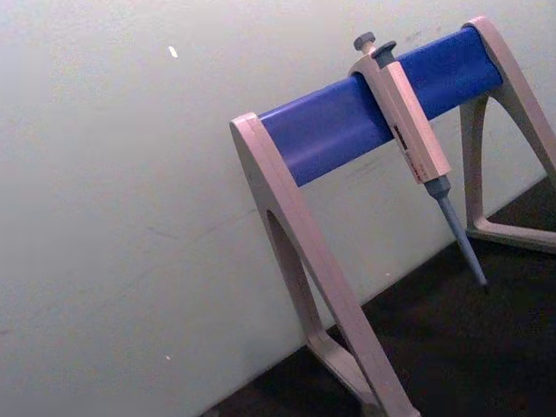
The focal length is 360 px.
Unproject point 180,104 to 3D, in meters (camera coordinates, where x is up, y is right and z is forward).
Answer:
(0.101, -0.095, 0.347)

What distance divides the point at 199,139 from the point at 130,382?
26.8 centimetres

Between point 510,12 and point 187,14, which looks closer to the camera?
point 187,14

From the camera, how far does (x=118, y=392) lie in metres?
0.382

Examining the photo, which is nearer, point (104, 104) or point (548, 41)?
point (104, 104)

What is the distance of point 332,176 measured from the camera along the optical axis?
1.342 feet

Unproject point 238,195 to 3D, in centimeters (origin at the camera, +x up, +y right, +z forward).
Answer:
(1.4, -4.2, 38.2)

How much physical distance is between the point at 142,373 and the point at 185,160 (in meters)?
0.233

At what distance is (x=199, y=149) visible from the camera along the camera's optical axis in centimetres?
36.1

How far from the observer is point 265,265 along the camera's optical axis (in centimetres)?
40.7

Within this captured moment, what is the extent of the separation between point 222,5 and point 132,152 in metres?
0.165

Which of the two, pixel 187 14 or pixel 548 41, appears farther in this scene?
pixel 548 41

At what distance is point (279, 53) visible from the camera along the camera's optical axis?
367mm

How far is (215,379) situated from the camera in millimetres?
413

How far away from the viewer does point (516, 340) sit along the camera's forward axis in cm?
24.4

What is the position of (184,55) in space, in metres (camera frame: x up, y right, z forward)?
(0.146, -0.089, 0.339)

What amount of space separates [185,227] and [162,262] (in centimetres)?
4.3

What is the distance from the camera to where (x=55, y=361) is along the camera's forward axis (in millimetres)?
357

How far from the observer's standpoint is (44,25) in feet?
0.985

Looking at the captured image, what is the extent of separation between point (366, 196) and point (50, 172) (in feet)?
1.081

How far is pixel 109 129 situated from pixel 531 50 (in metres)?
0.529
